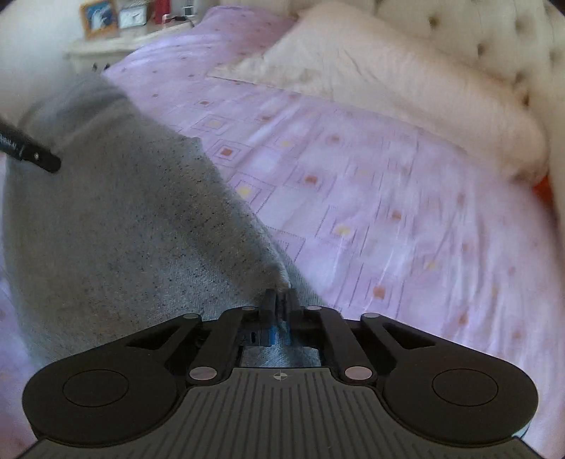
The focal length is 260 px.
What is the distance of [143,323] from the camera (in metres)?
0.117

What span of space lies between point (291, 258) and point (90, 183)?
0.167m

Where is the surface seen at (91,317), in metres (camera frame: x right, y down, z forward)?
(-0.103, 0.045, 0.112)

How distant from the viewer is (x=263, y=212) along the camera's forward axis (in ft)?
0.599

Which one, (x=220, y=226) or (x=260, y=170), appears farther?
(x=260, y=170)

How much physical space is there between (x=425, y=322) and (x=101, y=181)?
0.253 m

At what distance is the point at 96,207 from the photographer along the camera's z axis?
0.148 meters

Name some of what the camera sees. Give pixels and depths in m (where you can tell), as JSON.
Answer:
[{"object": "pants", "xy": [124, 229], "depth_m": 0.142}, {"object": "tufted headboard", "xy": [494, 38]}]

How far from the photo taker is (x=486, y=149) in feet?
1.013

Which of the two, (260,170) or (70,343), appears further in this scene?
(260,170)

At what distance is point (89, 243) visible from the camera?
0.439ft

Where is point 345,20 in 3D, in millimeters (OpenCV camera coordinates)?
(108, -356, 319)

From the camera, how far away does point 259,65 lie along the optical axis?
0.355 meters

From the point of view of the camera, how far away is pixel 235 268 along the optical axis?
0.441ft

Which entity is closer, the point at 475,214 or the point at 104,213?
the point at 104,213

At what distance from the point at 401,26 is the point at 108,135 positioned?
2.280ft

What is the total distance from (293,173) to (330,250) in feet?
0.252

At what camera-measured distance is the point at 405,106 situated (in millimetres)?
332
